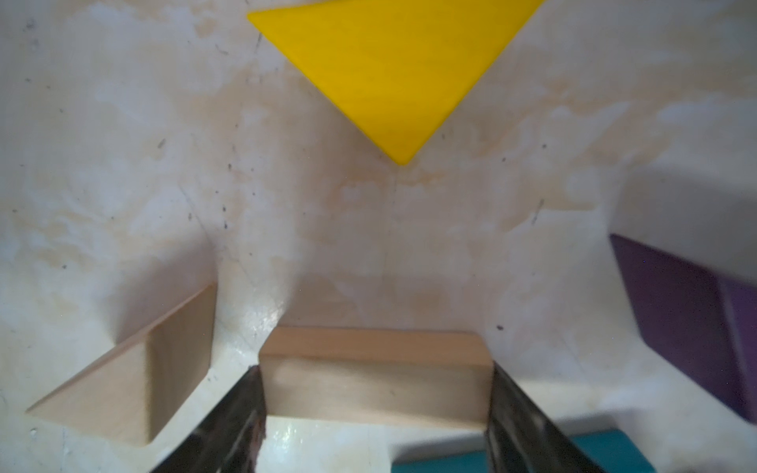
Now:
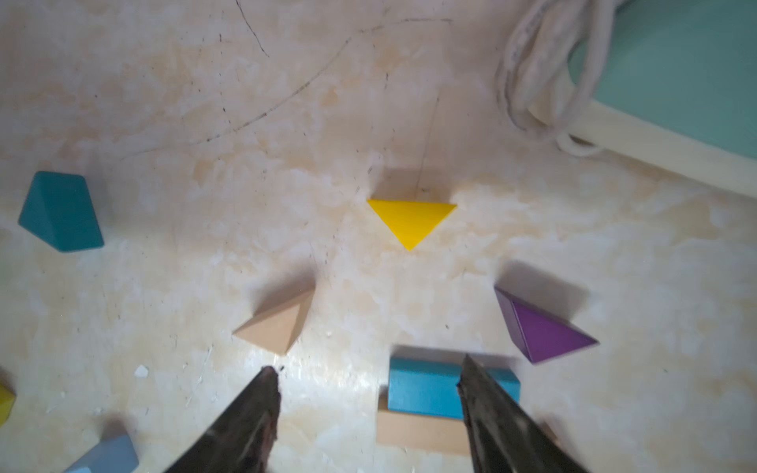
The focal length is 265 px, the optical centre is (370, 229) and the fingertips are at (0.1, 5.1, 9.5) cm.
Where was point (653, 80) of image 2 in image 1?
out of view
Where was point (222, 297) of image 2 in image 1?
[48, 318]
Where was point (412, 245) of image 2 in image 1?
[409, 151]
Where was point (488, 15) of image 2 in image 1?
out of view
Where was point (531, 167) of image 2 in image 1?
out of view
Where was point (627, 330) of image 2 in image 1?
out of view
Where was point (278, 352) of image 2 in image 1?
[132, 440]
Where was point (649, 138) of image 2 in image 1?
out of view
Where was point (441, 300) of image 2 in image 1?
[486, 276]
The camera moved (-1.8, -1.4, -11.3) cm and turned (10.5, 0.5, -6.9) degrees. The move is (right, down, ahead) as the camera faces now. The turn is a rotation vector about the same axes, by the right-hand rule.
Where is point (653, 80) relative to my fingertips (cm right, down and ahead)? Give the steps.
Same point in image 1: out of view, so can't triangulate
Depth by eye ≈ 11.9 cm
Right of the camera ≈ 12.8 cm
Down from the camera ≈ -6.2 cm
Offset = (right, down, depth) - fingertips = (12.8, -6.2, 11.9) - (0.1, 5.1, 9.5) = (12.7, -11.3, 2.4) cm
Would the fingertips close on that exact spot? no
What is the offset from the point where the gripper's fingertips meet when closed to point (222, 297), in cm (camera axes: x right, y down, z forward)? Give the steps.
Same point in image 1: (48, 318)
Lens distortion: small
With the camera's turn undone = (48, 318) rotated by (-10.5, -0.5, 6.9) degrees = (7, 333)
Parallax in x = 7 - 222 = -215 px
Pixels from centre = 7 - 370 = -363 px
Depth = (focal length * move right - pixels from centre * move ahead) / parallax = (265 * (-1.8) - (-363) * (-11.3)) / (-215) = (-477 - 4101.9) / (-215) = -4578.9 / (-215) = 21.3 cm
Right of the camera ≈ -11.9 cm
Down from the camera ≈ 5.2 cm
Offset = (right, down, depth) - fingertips = (-11.9, 5.2, 21.3) - (0.1, 5.1, 9.5) = (-12.0, 0.1, 11.8) cm
Would the fingertips close on that exact spot? no
